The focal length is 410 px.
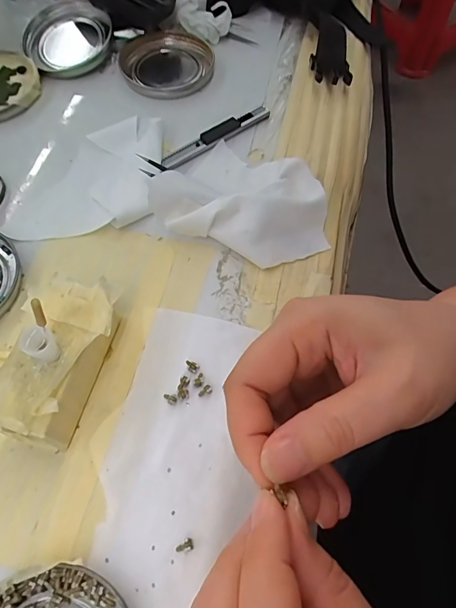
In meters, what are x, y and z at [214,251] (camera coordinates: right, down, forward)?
(-0.009, -0.034, 0.267)

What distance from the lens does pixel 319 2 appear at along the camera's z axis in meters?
0.361

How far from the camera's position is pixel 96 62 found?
35.3cm

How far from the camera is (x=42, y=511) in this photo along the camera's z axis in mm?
199

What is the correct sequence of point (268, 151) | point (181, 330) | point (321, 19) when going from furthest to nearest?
point (321, 19), point (268, 151), point (181, 330)

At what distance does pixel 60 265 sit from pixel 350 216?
203 millimetres

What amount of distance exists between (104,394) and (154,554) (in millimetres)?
83

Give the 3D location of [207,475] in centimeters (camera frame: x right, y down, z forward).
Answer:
(-1.1, 8.7, 20.6)

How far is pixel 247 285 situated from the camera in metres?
0.256

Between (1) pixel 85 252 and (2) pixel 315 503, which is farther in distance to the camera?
(1) pixel 85 252

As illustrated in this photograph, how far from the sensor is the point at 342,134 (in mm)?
311

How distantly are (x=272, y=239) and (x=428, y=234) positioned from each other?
1.256 metres

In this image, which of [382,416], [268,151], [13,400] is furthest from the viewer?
[268,151]

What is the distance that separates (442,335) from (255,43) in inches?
12.79

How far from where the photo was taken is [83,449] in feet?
0.693

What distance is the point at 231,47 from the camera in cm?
36.5

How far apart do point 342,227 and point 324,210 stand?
2.4 centimetres

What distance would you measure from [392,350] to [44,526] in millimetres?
180

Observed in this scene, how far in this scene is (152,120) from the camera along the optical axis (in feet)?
1.037

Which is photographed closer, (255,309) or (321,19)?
(255,309)

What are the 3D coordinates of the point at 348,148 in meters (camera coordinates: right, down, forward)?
(0.092, -0.119, 0.312)

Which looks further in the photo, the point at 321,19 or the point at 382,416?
the point at 321,19

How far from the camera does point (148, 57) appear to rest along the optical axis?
1.189 feet
